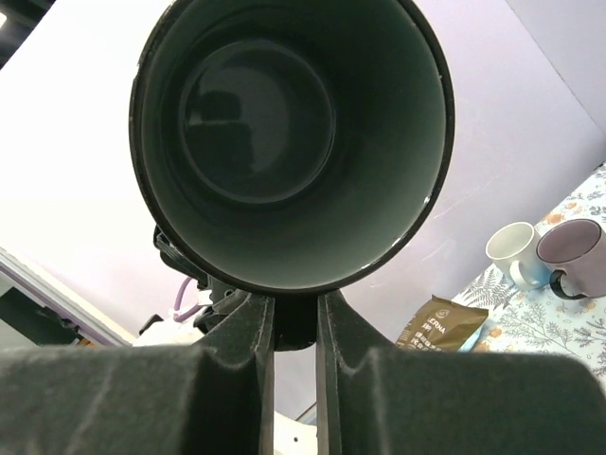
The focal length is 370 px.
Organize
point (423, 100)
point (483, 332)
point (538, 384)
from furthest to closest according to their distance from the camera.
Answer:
point (483, 332) → point (423, 100) → point (538, 384)

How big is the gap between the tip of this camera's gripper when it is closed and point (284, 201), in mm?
32

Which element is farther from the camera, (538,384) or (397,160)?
(397,160)

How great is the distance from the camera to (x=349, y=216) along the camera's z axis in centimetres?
13.1

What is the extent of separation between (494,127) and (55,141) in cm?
87.2

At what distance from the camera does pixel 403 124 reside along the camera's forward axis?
120 mm

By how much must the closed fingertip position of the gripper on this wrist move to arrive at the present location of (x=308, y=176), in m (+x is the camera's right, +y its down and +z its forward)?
(0.003, -0.042, 0.006)

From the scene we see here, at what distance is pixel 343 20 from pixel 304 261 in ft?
0.242

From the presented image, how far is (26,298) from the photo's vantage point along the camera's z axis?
0.753 m

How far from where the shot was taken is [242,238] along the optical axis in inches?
5.09

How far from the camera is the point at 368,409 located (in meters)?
0.042

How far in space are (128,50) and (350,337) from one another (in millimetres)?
770

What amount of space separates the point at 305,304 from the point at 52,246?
820mm

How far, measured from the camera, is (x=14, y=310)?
2.405 ft

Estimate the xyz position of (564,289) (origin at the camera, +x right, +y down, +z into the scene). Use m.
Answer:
(0.387, 0.085, 0.544)

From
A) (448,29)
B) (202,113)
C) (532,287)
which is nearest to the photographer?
(202,113)

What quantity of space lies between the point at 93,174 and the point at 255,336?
77.3cm

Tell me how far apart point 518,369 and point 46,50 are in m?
0.870

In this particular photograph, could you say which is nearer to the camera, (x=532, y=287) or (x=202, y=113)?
(x=202, y=113)

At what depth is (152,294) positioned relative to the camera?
798 millimetres

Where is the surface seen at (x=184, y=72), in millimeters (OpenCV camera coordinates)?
(-39, -52, 122)

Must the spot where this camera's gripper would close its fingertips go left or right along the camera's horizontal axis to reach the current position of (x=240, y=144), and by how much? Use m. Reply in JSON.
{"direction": "left", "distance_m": 0.023}

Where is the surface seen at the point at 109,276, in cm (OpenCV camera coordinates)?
(-41.0, 9.4, 78.2)

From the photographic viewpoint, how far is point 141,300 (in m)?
0.801

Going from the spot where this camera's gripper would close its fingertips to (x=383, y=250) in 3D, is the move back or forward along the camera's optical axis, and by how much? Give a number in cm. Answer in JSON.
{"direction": "back", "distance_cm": 3.7}

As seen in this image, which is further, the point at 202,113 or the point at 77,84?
the point at 77,84

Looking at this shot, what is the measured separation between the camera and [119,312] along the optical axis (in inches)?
31.68
